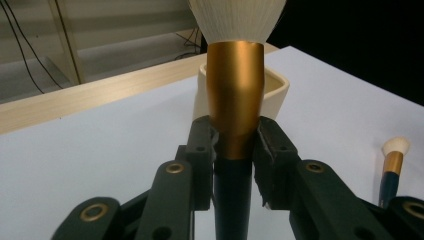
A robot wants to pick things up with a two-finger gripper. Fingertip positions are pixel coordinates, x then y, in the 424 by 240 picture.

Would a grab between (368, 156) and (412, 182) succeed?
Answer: Yes

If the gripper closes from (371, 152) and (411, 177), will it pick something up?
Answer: Yes

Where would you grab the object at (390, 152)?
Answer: [[373, 164], [404, 180]]

